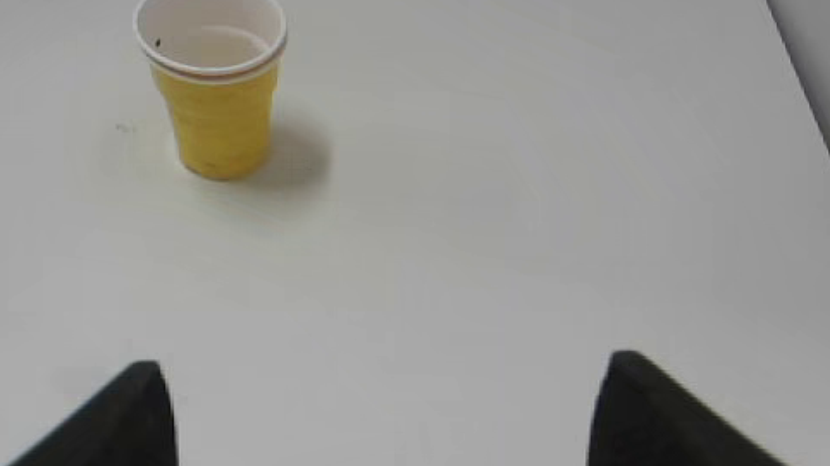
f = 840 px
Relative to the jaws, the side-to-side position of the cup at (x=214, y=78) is 7.3 centimetres to the left.
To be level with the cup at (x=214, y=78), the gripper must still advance 27.7 centimetres.
